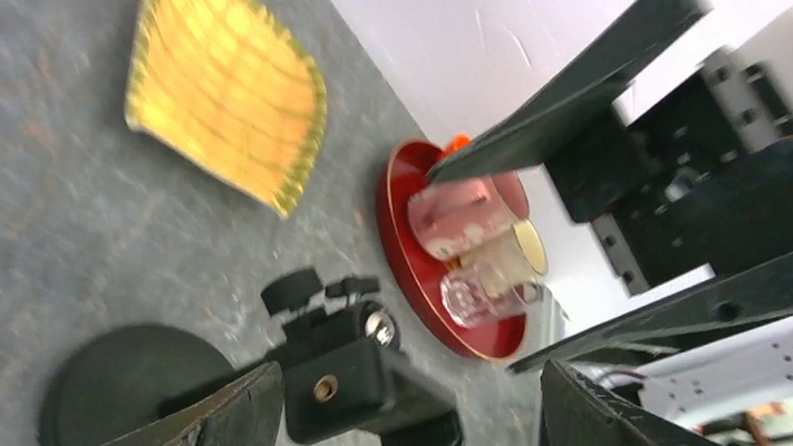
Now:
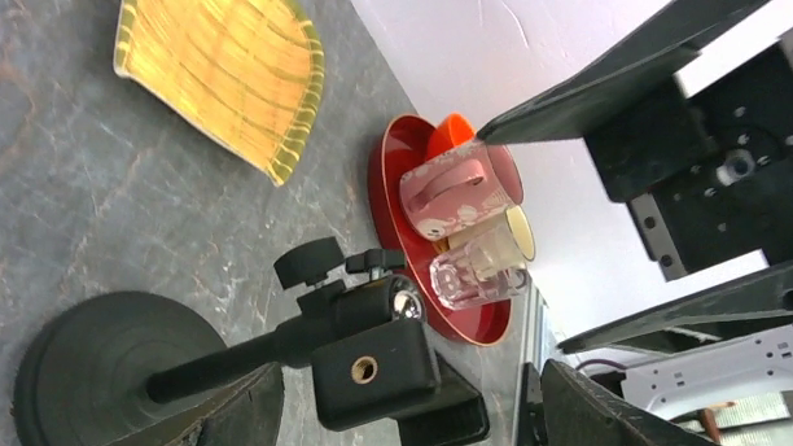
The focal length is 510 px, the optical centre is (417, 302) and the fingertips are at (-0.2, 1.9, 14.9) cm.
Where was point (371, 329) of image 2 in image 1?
[332, 351]
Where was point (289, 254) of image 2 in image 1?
[274, 284]
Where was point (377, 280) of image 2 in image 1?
[353, 304]
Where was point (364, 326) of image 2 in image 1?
[329, 348]
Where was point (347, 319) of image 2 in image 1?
[323, 342]
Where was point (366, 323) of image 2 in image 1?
[333, 345]
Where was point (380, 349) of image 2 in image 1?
[340, 368]
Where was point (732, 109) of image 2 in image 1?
[673, 130]
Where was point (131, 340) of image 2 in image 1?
[144, 369]
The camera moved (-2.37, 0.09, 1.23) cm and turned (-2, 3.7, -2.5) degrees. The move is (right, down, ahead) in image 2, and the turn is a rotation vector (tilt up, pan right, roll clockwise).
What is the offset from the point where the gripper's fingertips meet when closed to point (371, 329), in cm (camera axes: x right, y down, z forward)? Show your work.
Same point in image 1: (332, 351)
Lens distortion: small
Corrected for the turn = (332, 351) rotated by (2, -3.7, 2.5) degrees = (296, 329)
Disparity in x = 296 - 371 = -75 px
Pixels from centre = 296 - 417 = -121 px
Depth = (focal length · move right - pixels from centre · move ahead) / disparity = (510 · (-2.37) - (-121) · 1.23) / (-75) = (-1208.7 - (-148.83)) / (-75) = -1059.87 / (-75) = 14.1 cm
Right of the camera = (x - centre x) · depth / focal length = (371 - 417) · 14.1 / 510 = -1.3 cm
Down from the camera = (y - centre y) · depth / focal length = (329 - 302) · 14.1 / 510 = 0.7 cm
From the fingertips = (right, down, depth) - fingertips = (-1.3, 0.7, 14.1) - (-0.2, 1.9, 14.9) = (-1.1, -1.2, -0.8) cm
Between the fingers? maybe
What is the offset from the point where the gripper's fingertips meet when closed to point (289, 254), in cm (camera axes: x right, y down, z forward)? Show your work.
Same point in image 1: (274, 284)
Lens distortion: small
Corrected for the turn = (274, 284) rotated by (2, -3.7, 2.5) degrees = (239, 258)
Disparity in x = 239 - 289 = -50 px
Pixels from centre = 239 - 417 = -178 px
Depth = (focal length · move right - pixels from centre · move ahead) / disparity = (510 · (-2.37) - (-178) · 1.23) / (-50) = (-1208.7 - (-218.94)) / (-50) = -989.76 / (-50) = 19.8 cm
Right of the camera = (x - centre x) · depth / focal length = (289 - 417) · 19.8 / 510 = -5.0 cm
Down from the camera = (y - centre y) · depth / focal length = (254 - 302) · 19.8 / 510 = -1.9 cm
From the fingertips = (right, down, depth) - fingertips = (-5.0, -1.9, 19.8) - (-0.2, 1.9, 14.9) = (-4.8, -3.8, 4.9) cm
Between the fingers? no
